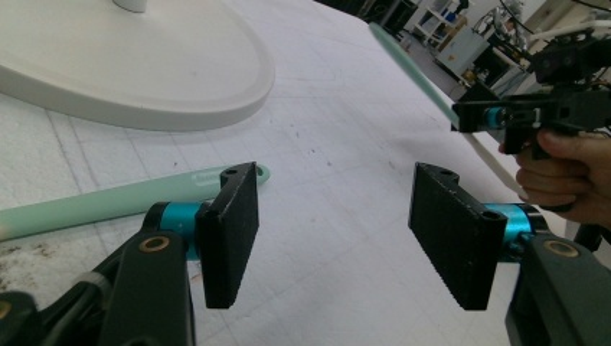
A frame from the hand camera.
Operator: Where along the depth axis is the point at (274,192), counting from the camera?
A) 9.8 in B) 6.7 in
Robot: B
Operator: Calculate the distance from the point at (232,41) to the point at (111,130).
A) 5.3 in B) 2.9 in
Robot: A
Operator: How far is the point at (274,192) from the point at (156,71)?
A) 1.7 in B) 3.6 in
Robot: B
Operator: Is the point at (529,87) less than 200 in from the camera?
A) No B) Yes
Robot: B
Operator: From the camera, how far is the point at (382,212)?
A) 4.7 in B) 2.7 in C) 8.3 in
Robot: C
